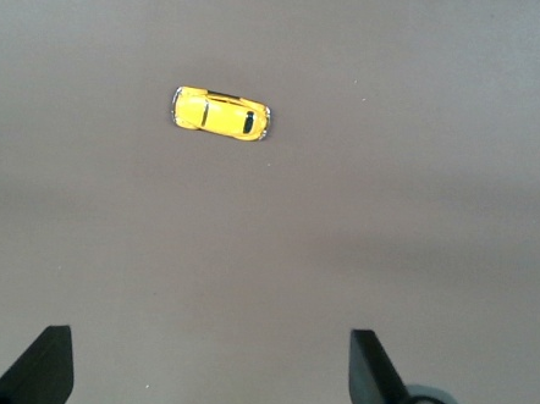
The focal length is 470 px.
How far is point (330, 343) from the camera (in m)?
0.624
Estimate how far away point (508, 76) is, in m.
0.535
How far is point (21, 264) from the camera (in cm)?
61.4
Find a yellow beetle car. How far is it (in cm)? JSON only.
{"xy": [203, 110], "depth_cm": 53.0}
